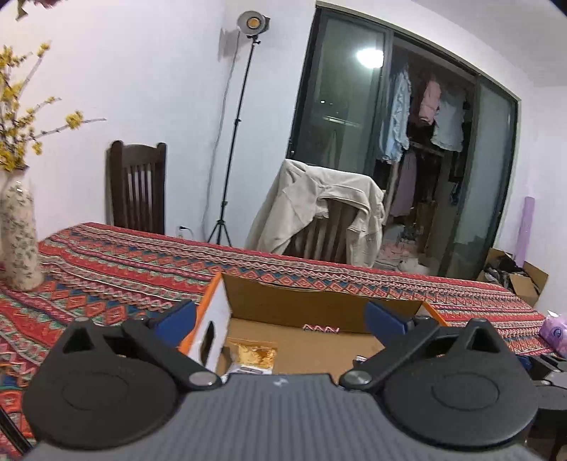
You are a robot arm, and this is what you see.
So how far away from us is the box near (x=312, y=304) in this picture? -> 0.37 m
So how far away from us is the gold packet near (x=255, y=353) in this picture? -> 0.28 m
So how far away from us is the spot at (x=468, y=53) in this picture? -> 1.56 m
